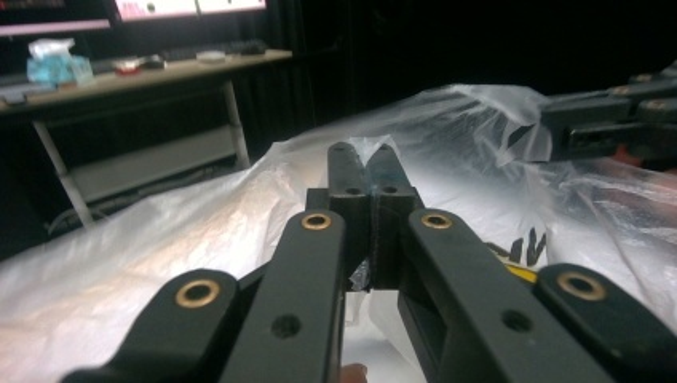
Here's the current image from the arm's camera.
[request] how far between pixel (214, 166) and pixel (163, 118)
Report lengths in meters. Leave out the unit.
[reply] 0.321
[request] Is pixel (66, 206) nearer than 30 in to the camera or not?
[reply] No.
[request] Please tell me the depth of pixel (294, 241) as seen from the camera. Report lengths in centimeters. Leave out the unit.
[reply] 7.2
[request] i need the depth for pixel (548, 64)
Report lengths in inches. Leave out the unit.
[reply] 41.5
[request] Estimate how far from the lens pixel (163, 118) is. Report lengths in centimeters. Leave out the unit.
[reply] 152.7
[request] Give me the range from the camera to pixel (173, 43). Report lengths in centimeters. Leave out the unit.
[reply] 140.0
